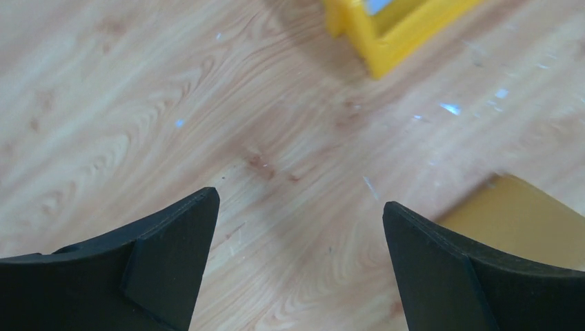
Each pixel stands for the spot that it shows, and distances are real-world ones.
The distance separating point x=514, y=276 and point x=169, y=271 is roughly 4 in.
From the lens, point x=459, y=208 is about 10 in away.
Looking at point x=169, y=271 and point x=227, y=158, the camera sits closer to point x=169, y=271.
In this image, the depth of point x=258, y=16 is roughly 10 in.
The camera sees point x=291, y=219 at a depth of 10 in.
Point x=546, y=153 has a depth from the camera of 9 in.
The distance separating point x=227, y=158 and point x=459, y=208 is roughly 8 in.
